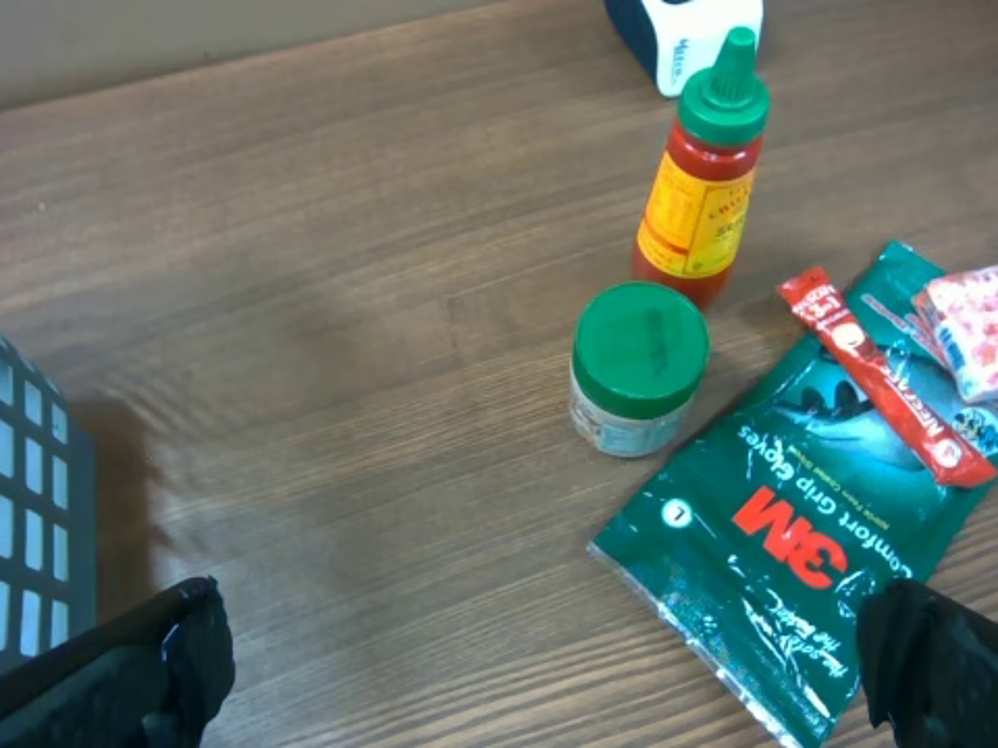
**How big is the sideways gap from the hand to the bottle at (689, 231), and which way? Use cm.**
right 7.1

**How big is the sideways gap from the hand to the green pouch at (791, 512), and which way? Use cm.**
right 12.6

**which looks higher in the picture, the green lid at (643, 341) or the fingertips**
the green lid at (643, 341)

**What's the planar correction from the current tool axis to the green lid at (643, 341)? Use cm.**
right 4.3 and down 5.7

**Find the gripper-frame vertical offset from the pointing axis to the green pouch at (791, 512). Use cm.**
down 15.1

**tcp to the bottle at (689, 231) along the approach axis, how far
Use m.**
0.285

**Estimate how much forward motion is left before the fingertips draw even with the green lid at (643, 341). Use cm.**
23.0

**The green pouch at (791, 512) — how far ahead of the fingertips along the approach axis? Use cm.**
21.9

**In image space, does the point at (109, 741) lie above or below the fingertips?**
below

